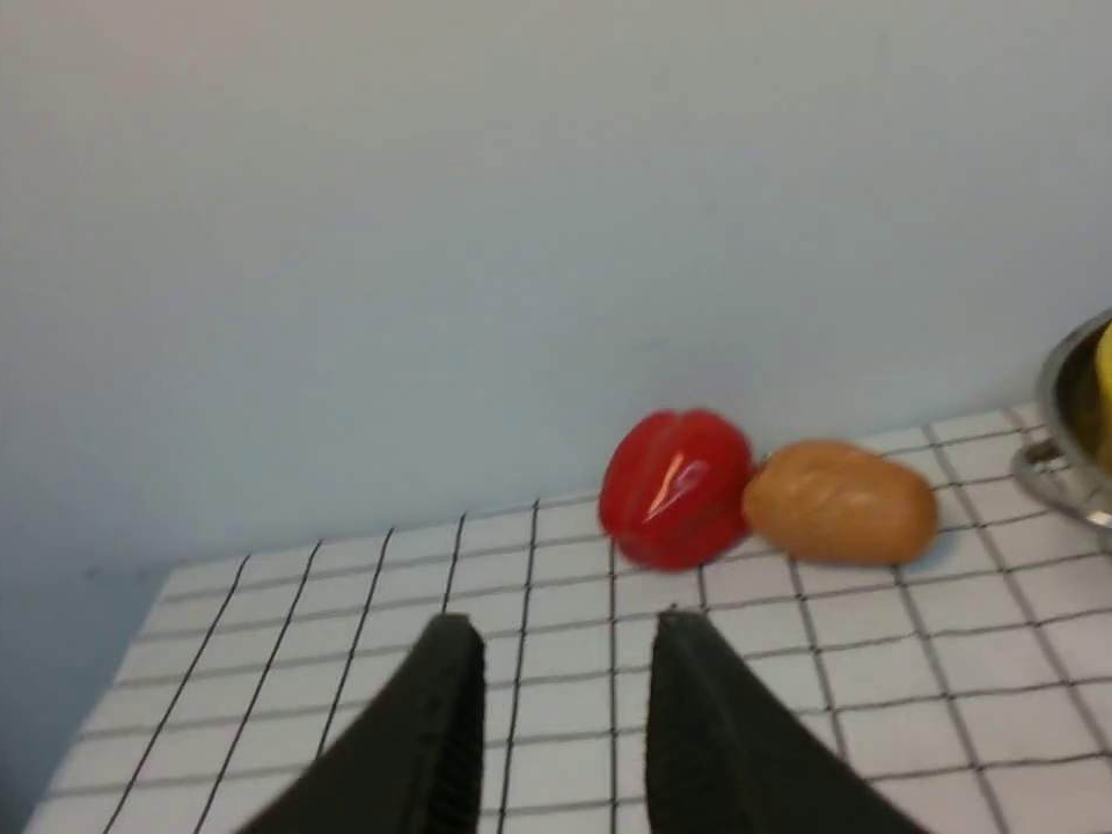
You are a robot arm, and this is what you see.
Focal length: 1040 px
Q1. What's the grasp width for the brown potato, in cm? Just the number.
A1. 5.8

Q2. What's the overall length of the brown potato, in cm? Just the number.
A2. 9.0

